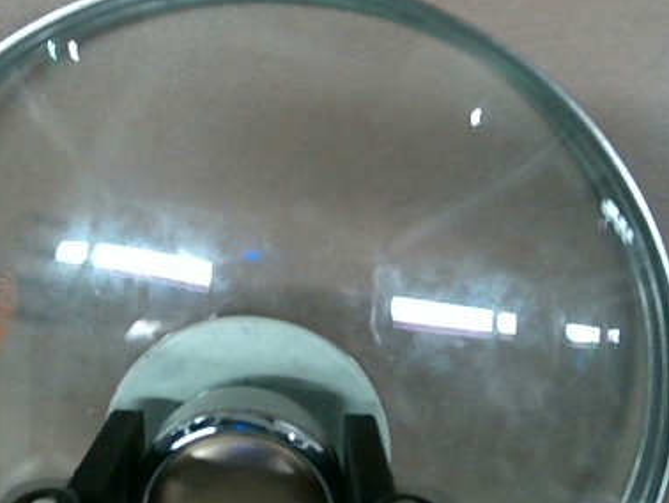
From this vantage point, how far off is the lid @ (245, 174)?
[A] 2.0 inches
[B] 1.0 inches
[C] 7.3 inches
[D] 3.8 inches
[C]

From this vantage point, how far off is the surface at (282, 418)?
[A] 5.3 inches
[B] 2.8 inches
[A]

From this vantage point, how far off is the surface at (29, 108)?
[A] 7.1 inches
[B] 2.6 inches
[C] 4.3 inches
[A]

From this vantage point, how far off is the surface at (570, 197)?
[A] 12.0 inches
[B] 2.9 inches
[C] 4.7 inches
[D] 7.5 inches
[D]

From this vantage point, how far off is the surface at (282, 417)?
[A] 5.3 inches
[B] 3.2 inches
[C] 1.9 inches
[A]

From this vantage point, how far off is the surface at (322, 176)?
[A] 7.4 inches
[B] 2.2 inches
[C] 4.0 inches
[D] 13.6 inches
[A]

